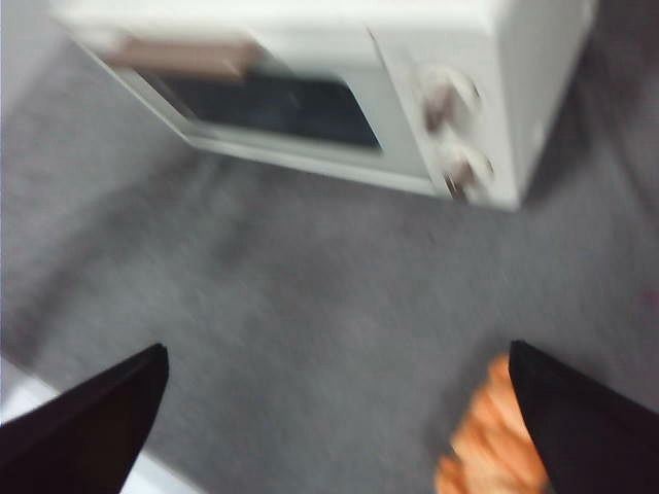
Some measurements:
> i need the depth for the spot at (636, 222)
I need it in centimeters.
I'd estimate 33.0 centimeters.
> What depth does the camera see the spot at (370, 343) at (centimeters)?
The spot at (370, 343) sits about 36.9 centimeters away.
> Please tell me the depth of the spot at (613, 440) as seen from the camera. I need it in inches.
Depth: 3.2 inches.
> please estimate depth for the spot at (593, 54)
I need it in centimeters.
Depth: 40.0 centimeters.
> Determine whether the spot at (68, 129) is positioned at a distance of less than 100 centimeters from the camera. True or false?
true
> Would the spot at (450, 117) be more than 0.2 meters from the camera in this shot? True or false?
true
